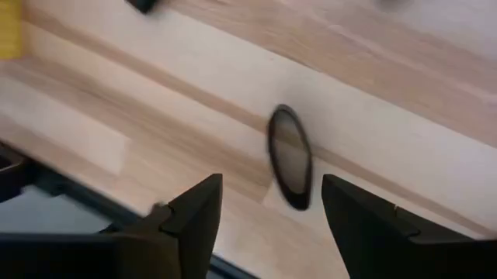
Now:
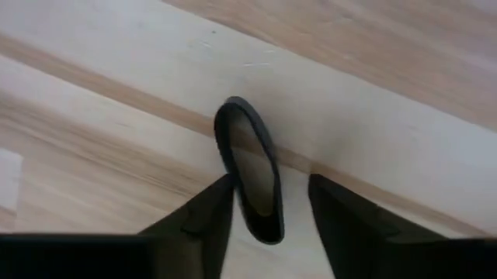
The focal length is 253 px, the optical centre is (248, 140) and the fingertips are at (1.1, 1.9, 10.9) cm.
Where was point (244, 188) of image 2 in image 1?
[281, 173]
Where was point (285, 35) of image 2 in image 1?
[323, 63]
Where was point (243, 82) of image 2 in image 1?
[289, 94]
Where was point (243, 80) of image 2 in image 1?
[289, 93]
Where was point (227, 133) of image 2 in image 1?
[273, 130]
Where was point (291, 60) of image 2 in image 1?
[326, 81]
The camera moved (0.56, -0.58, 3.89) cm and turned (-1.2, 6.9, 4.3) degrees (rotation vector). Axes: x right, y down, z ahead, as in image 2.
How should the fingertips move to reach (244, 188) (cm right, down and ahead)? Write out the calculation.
In image 1: (281, 173)
Lens distortion: small
With the camera's turn undone = (281, 173) rotated by (1.2, -6.9, -4.3) degrees = (252, 166)
Parallax in y = 166 - 188 = -22 px
Pixels from centre = 166 - 140 = 26 px
Depth = (focal length * move down - pixels from centre * move ahead) / parallax = (253 * (-0.58) - 26 * 3.89) / (-22) = (-146.74 - 101.14) / (-22) = -247.88 / (-22) = 11.3 cm
Right of the camera = (x - centre x) * depth / focal length = (244 - 248) * 11.3 / 253 = -0.2 cm
Down from the camera = (y - centre y) * depth / focal length = (188 - 140) * 11.3 / 253 = 2.1 cm
Offset = (right, down, depth) - fingertips = (-0.2, 2.1, 11.3) - (1.1, 1.9, 10.9) = (-1.3, 0.2, 0.4) cm
Between the fingers? yes
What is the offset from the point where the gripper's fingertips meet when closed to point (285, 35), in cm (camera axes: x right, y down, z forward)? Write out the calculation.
In image 1: (323, 63)
Lens distortion: small
With the camera's turn undone = (323, 63) rotated by (1.2, -6.9, -4.3) degrees = (285, 55)
Parallax in y = 55 - 35 = 20 px
Pixels from centre = 55 - 140 = -85 px
Depth = (focal length * move down - pixels from centre * move ahead) / parallax = (253 * (-0.58) - (-85) * 3.89) / 20 = (-146.74 - (-330.65)) / 20 = 183.91 / 20 = 9.2 cm
Right of the camera = (x - centre x) * depth / focal length = (285 - 248) * 9.2 / 253 = 1.3 cm
Down from the camera = (y - centre y) * depth / focal length = (35 - 140) * 9.2 / 253 = -3.8 cm
Offset = (right, down, depth) - fingertips = (1.3, -3.8, 9.2) - (1.1, 1.9, 10.9) = (0.2, -5.7, -1.7) cm
Between the fingers? no
